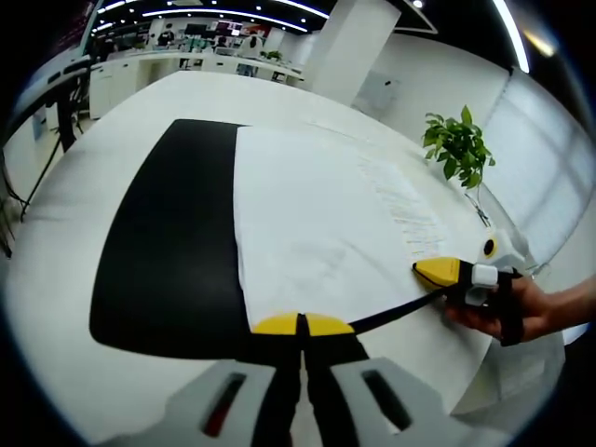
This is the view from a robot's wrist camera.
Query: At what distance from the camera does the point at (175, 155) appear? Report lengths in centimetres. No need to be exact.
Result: 19 centimetres
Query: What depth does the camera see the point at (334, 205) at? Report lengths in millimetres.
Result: 217 millimetres
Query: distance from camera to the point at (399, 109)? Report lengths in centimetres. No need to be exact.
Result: 239 centimetres
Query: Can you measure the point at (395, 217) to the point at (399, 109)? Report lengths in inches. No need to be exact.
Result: 122 inches
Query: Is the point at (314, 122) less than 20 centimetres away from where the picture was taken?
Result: no
